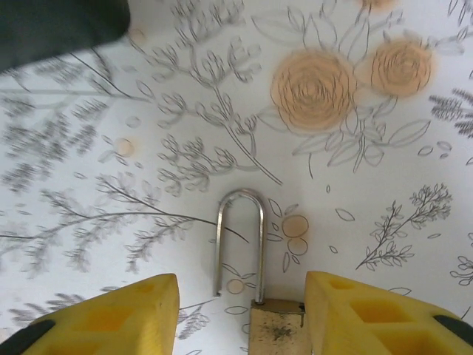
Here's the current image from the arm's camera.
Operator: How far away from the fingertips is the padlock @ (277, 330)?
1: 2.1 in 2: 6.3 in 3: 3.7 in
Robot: 1
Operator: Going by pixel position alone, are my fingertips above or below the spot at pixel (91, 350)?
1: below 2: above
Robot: 2
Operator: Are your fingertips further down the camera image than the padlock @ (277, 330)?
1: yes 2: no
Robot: 2
